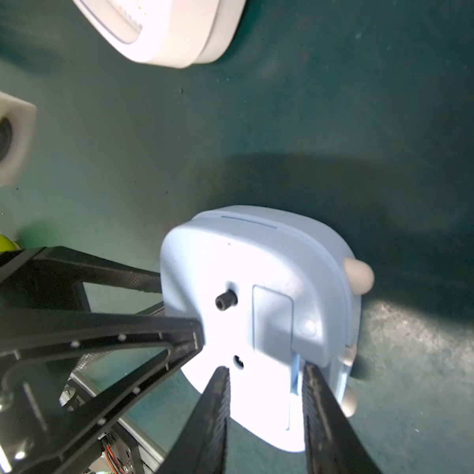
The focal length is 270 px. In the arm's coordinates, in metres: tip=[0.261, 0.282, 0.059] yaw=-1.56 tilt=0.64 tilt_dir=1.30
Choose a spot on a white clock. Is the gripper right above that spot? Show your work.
White clock: pixel (170, 29)
Going straight down, the gripper lands at: (274, 366)
Gap right in the picture ≈ -0.047 m
Gap up in the picture ≈ 0.113 m
Picture right, in the arm's axes = (cos(yaw), sin(yaw)) = (cos(-1.56), sin(-1.56)) = (0.011, -1.000)
Picture up, in the arm's axes = (-sin(yaw), cos(yaw)) = (1.000, 0.011)
Move = gap right × picture right + gap up × picture up = -0.047 × (0.011, -1.000) + 0.113 × (1.000, 0.011) = (0.112, 0.048) m
Goal = tip + move = (0.261, 0.282) + (0.112, 0.048) = (0.373, 0.330) m
Distance to move = √(0.112² + 0.048²) = 0.122 m
Lined up (within 0.02 m)? 0.122 ≥ 0.02, so no
